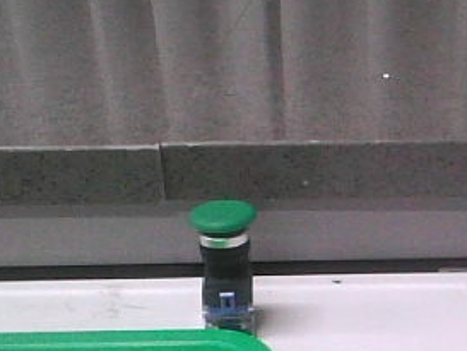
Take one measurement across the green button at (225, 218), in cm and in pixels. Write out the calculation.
Physical size ≈ 3.5 cm
Edge pixels: (190, 218), (254, 218)
Size in pixels = 254 - 190 = 64 px
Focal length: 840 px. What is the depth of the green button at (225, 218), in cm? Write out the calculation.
Depth = focal length · physical size / size in pixels = 840 · 3.5 / 64 = 45.9 cm
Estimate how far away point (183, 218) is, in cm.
55.8
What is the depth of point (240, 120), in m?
0.572
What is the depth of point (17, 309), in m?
0.536
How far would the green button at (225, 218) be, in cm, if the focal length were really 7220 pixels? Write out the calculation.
Depth = focal length · physical size / size in pixels = 7220 · 3.5 / 64 = 394.8 cm
